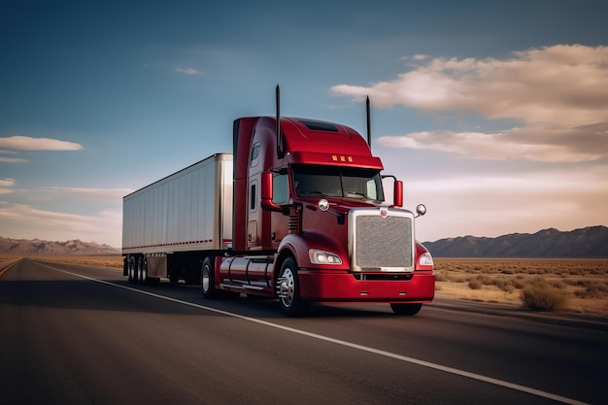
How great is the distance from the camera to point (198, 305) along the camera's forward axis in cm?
1675

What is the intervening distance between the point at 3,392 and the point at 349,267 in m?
7.43

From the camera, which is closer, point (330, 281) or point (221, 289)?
point (330, 281)

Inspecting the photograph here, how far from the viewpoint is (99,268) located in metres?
66.4

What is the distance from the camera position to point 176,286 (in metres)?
27.2

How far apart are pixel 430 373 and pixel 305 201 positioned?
275 inches

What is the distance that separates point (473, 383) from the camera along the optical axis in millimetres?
6977

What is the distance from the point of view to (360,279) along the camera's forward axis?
13.1 m

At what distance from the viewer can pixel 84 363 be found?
26.9 feet

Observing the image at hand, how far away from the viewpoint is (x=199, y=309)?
1561 cm

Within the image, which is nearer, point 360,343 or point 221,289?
point 360,343

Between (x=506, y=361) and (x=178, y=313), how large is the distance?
26.4ft

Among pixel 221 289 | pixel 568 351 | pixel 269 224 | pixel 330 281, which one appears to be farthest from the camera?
pixel 221 289

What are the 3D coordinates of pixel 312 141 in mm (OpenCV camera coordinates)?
(179, -1326, 15023)

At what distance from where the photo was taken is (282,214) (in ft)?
48.8

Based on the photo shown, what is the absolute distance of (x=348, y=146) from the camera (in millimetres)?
15266

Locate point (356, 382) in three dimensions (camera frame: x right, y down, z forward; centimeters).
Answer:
(53, 181, 700)

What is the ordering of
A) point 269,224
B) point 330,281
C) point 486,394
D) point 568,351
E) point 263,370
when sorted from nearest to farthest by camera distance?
point 486,394
point 263,370
point 568,351
point 330,281
point 269,224

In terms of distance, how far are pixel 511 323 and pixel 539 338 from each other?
2300 millimetres

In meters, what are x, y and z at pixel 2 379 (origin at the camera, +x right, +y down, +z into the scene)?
(-3.17, 1.86, 7.30)

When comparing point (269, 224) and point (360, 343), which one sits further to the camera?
point (269, 224)

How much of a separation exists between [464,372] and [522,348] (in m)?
2.47

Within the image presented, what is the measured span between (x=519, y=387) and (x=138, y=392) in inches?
145
